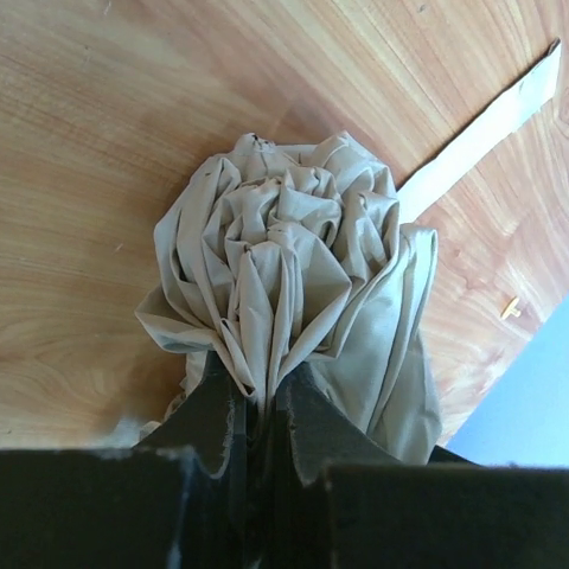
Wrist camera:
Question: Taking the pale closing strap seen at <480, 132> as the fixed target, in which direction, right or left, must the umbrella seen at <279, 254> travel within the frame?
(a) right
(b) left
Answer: (a) right

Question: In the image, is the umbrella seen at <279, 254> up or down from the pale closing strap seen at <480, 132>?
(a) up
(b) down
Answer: (b) down

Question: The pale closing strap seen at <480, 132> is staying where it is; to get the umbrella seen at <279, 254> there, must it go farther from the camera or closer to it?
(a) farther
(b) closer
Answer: (a) farther

